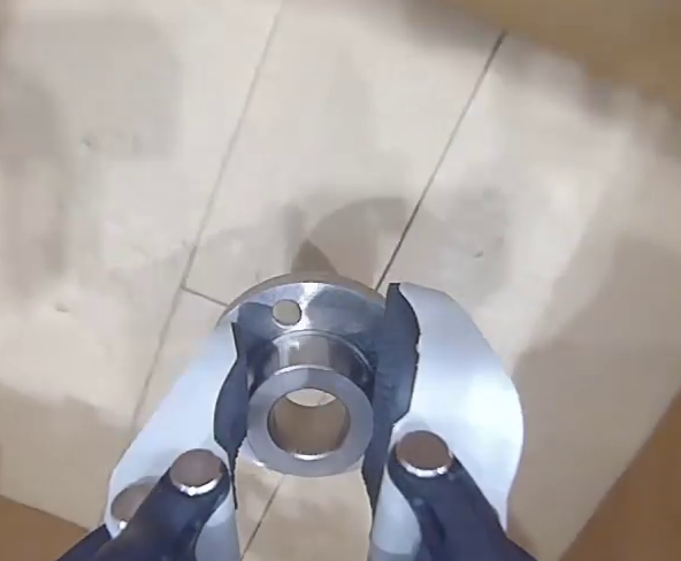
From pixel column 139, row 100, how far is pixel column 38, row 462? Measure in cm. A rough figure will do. 14 centimeters
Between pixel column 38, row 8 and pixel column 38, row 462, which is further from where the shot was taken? Pixel column 38, row 462
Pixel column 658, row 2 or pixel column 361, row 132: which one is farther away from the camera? Pixel column 361, row 132
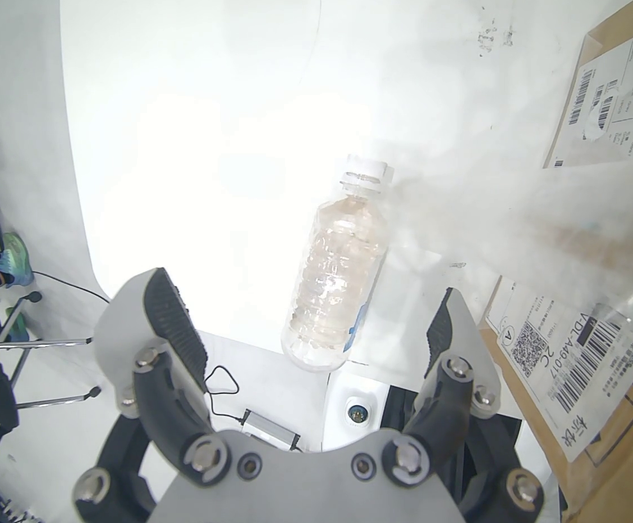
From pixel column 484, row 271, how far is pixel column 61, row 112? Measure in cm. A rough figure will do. 148 centimeters
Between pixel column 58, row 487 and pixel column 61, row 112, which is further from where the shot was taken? Pixel column 58, row 487
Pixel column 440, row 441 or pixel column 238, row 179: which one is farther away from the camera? Pixel column 238, row 179
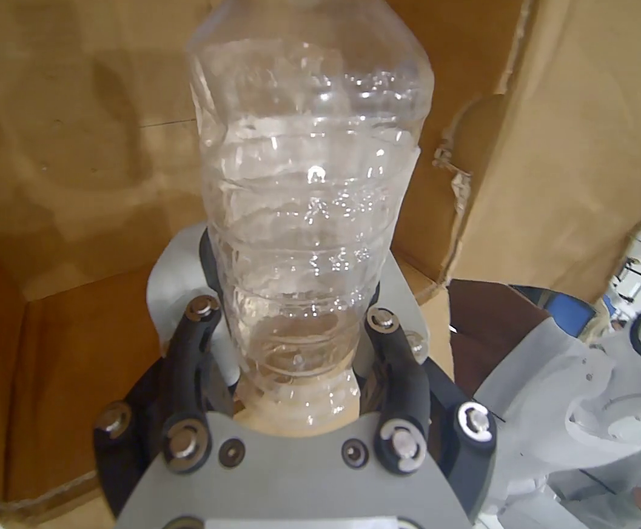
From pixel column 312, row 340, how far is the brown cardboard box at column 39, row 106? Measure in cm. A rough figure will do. 22 centimeters
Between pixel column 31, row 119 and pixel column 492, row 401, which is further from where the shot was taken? Pixel column 492, row 401
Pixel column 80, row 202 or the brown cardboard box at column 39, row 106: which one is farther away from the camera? Pixel column 80, row 202
